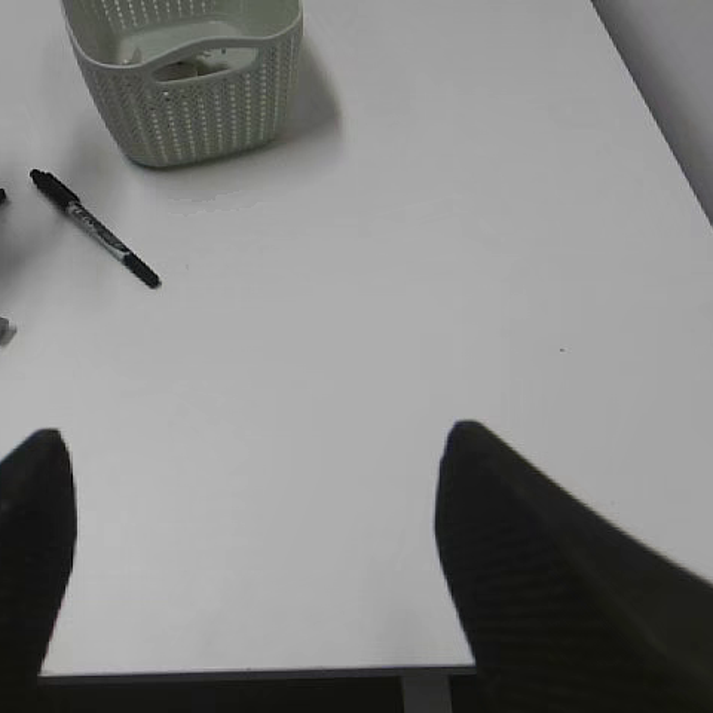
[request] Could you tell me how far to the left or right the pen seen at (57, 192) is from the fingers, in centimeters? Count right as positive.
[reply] -13.0
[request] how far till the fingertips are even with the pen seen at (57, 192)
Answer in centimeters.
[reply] 39.7
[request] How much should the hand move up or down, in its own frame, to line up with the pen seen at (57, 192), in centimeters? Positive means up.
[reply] -4.9
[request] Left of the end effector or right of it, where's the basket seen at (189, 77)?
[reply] left
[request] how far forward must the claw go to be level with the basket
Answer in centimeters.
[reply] 40.5
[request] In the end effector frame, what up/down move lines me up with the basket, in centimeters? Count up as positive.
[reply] 2.4
